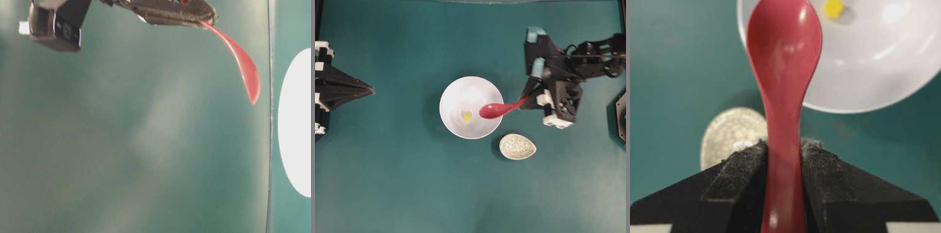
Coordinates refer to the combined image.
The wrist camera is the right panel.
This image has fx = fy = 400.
Q: Distance between the spoon seen at (783, 45) and the bowl seen at (892, 51) please
Measure in metres. Reply in plain English.
A: Around 0.159 metres.
Q: Find the distance between the bowl seen at (892, 51) and the camera. Measure in metres. Reply in plain English.
A: Roughly 0.304 metres from the viewpoint.
Q: What's the z-distance of the surface at (785, 173) from the camera? Measure in metres. Reply in plain English.
A: Roughly 0.147 metres from the viewpoint.
